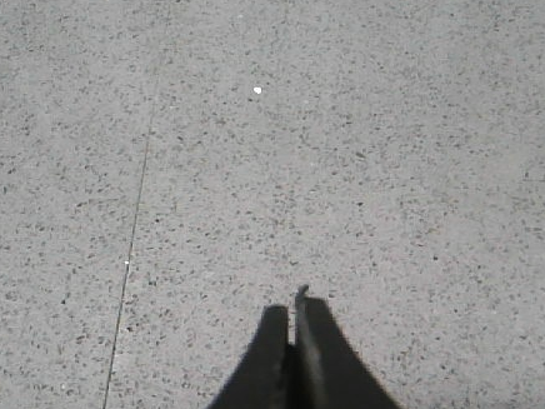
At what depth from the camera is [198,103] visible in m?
0.378

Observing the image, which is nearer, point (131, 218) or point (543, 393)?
point (543, 393)

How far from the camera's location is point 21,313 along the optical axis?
305 millimetres

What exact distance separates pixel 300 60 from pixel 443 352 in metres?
0.205

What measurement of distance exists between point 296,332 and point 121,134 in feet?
0.934

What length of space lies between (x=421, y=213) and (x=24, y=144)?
0.764 feet

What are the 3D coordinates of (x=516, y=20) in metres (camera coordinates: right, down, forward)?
(0.162, -0.122, 0.402)

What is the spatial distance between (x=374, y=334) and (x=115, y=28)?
0.905ft

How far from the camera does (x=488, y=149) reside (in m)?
0.342

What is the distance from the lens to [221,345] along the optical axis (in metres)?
0.288

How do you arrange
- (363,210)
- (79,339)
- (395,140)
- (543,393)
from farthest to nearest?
(395,140), (363,210), (79,339), (543,393)

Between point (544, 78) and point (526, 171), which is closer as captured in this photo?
point (526, 171)

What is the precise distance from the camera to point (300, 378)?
93 mm

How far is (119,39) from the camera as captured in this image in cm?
41.7

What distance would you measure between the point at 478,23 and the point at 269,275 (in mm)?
229

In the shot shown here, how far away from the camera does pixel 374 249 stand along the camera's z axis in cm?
31.1

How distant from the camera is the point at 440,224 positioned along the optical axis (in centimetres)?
31.7

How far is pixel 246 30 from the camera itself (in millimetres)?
414

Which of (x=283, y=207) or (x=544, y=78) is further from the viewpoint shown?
(x=544, y=78)

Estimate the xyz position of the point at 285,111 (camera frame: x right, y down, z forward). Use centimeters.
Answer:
(0.8, -5.6, 36.9)

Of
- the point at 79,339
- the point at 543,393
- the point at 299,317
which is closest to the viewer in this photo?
the point at 299,317

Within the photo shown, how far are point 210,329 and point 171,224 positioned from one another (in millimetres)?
64

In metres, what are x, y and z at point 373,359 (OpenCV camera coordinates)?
(0.045, 0.069, 0.280)
